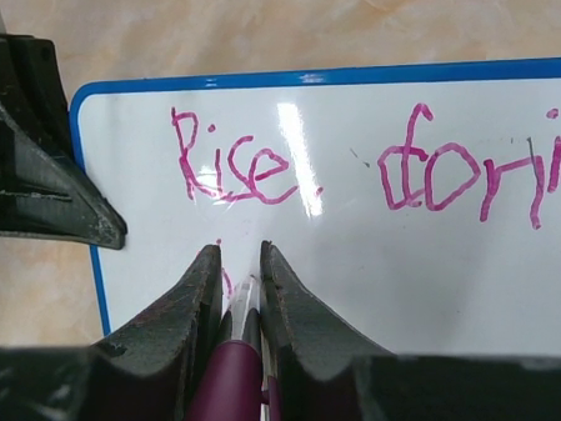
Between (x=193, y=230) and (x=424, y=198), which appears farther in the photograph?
(x=193, y=230)

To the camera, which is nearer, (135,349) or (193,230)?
(135,349)

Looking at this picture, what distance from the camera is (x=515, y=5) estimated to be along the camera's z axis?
1.038 feet

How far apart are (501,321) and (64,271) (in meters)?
0.338

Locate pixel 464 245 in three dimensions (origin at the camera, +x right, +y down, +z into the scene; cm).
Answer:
(6.3, 1.2, 17.3)

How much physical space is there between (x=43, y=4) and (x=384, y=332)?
558 millimetres

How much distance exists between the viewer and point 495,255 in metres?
0.169

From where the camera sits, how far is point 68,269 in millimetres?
396

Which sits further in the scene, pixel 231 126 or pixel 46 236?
pixel 46 236

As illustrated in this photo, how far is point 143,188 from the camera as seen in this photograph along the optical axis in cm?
23.8

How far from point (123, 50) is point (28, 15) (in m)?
0.192

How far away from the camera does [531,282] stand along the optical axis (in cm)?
16.6

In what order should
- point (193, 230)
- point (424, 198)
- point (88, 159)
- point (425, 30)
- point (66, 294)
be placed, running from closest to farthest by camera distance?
1. point (424, 198)
2. point (193, 230)
3. point (88, 159)
4. point (425, 30)
5. point (66, 294)

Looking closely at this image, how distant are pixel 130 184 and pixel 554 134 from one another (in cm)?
18.2

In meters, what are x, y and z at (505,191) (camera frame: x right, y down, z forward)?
(0.073, -0.006, 0.162)

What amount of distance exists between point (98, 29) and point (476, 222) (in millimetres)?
453

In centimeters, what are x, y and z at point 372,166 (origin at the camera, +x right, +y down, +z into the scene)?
(3.4, -1.6, 18.1)

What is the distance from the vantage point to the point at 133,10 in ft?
1.562

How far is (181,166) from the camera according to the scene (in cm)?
22.2

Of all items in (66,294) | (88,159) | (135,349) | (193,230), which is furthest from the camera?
(66,294)

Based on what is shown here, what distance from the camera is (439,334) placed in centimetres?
18.7

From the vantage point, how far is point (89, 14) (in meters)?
0.505

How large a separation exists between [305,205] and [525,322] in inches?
3.45
